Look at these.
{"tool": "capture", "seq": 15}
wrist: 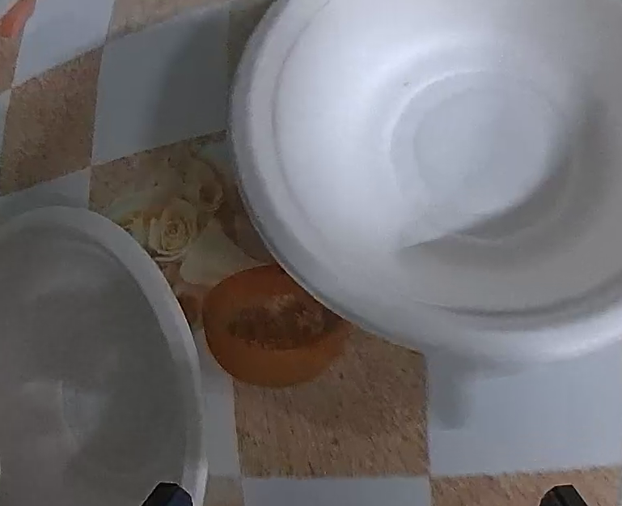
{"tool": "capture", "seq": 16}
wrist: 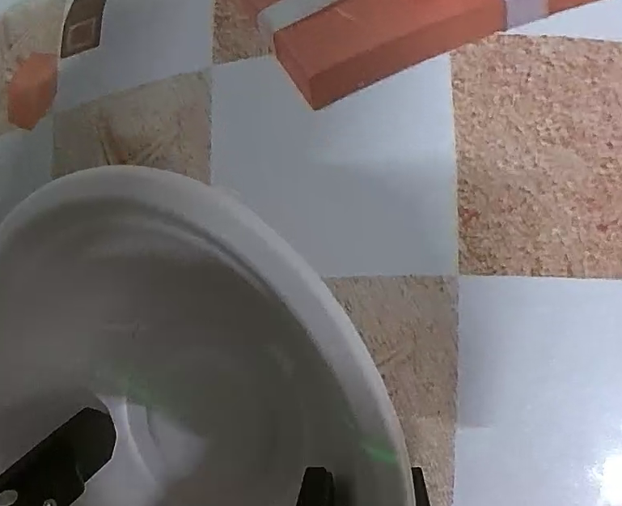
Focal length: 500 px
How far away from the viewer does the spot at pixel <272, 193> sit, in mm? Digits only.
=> 127
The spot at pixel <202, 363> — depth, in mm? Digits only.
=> 127
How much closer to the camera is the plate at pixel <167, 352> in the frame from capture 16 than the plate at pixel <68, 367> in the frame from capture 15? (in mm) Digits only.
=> 59
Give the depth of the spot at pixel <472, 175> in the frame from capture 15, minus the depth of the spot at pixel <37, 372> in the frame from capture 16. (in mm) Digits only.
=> 37
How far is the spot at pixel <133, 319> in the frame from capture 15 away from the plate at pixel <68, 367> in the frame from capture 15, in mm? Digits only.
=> 40
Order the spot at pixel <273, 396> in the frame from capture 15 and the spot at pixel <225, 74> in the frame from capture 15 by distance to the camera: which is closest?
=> spot at pixel <273, 396> in the frame from capture 15
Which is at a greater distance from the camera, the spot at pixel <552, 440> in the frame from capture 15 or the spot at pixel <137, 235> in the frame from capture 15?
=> spot at pixel <137, 235> in the frame from capture 15
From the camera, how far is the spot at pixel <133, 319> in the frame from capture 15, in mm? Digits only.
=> 180
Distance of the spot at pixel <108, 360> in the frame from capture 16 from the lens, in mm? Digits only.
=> 126
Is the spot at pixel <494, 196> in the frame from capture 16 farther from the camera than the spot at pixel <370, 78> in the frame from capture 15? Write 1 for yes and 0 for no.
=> 0
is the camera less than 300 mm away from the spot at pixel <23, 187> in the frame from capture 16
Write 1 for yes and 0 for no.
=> 1
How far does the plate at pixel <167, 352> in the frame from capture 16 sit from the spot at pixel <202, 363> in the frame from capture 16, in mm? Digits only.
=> 10
